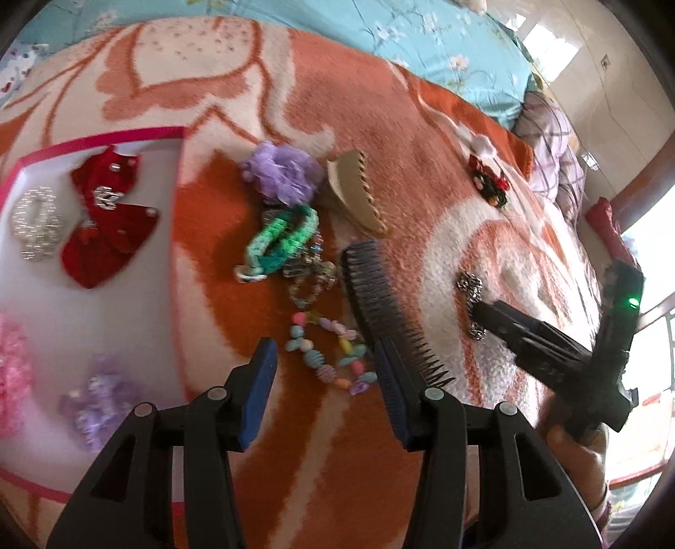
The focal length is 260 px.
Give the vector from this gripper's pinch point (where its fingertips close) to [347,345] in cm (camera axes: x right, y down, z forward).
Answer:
(1.6, 1.4, 5.1)

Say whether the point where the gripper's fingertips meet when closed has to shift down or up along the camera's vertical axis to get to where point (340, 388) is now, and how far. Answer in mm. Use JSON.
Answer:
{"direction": "down", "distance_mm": 43}

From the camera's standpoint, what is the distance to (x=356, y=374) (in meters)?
0.172

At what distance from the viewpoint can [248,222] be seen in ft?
0.687

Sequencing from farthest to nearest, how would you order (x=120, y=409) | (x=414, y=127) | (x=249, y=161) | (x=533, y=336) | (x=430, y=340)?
(x=414, y=127) > (x=249, y=161) > (x=430, y=340) > (x=533, y=336) > (x=120, y=409)

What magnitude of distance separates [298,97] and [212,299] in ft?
0.959

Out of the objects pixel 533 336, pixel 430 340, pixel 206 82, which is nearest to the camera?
pixel 533 336

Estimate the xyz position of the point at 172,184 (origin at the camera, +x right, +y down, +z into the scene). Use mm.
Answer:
(-127, -77, 181)

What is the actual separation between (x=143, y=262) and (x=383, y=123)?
0.340 metres

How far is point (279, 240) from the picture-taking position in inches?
7.88

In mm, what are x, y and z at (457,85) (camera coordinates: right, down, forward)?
(330, -473, 451)

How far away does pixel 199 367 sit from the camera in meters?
0.145

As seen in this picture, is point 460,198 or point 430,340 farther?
point 460,198

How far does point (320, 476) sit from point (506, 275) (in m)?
0.314

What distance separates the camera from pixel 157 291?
0.149 m

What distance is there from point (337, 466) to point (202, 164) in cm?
27.3

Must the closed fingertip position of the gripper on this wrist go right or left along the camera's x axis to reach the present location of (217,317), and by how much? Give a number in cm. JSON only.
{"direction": "left", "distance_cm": 7.3}

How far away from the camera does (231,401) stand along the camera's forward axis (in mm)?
73

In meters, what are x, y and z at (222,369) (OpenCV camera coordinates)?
(-0.066, 0.060, 0.152)

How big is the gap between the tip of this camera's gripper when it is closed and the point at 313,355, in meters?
0.048

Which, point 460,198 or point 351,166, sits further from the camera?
point 460,198

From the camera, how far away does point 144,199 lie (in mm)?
167

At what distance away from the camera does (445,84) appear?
449 millimetres

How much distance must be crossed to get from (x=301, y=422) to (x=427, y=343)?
0.374 ft

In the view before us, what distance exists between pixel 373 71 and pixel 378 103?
3.74 inches

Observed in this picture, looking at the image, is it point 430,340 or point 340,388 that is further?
point 430,340

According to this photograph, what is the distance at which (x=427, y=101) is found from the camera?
0.414 meters
